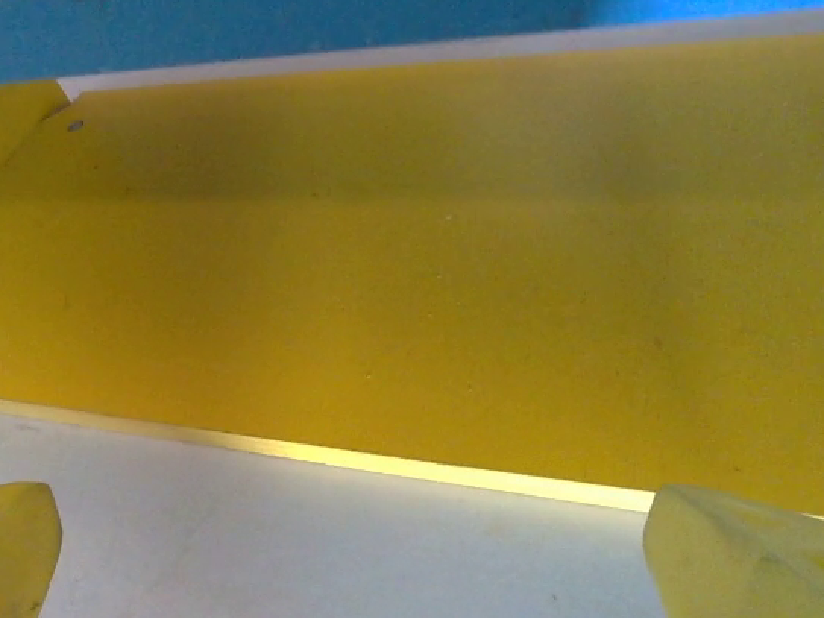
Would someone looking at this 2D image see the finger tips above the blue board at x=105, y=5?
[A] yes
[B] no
[B] no
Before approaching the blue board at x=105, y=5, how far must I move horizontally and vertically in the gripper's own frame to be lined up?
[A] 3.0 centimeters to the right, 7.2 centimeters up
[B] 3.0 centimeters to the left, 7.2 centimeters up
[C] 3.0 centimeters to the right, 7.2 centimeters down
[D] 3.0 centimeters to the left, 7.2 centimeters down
[B] 3.0 centimeters to the left, 7.2 centimeters up
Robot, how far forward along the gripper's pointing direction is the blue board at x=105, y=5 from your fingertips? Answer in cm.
1.0 centimeters
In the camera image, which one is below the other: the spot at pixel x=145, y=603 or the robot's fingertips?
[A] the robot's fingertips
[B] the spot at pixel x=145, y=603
[B] the spot at pixel x=145, y=603
